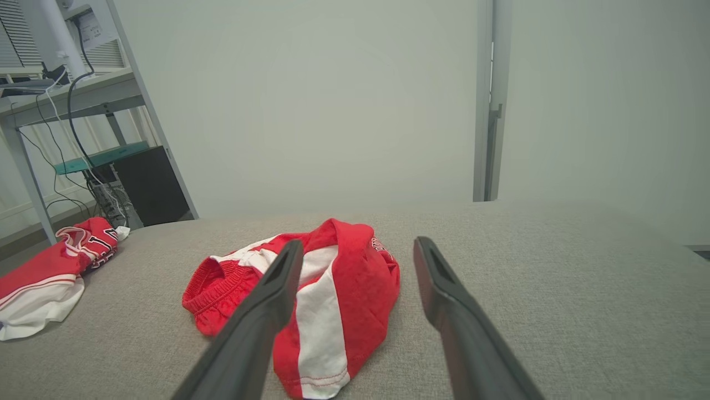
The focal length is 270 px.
Not the pixel distance, the real one: how far is the point at (288, 148) from the point at (122, 194)?
[a] 61.9 inches [b] 42.7 inches
b
If you stretched a string from the point at (247, 284) straight to the point at (391, 212), how long would it be?
[a] 10.8 inches [b] 6.8 inches [c] 17.3 inches
a
Say which is nearer to the lens: the point at (122, 194) or the point at (343, 103).
[a] the point at (343, 103) [b] the point at (122, 194)
a
What's the straight distance from the point at (130, 204) over to the point at (125, 153)?
[a] 5.9 inches [b] 30.2 inches [c] 10.2 inches [d] 17.6 inches
c
For my depth test, please say which of the point at (391, 212) and the point at (130, 204) is the farther object.
[a] the point at (391, 212) [b] the point at (130, 204)
b
depth of the point at (288, 148)
[a] 31.1 inches [b] 15.5 inches
a
From where the camera stands, is the point at (247, 284) or the point at (125, 153) closer?
[a] the point at (125, 153) [b] the point at (247, 284)
b
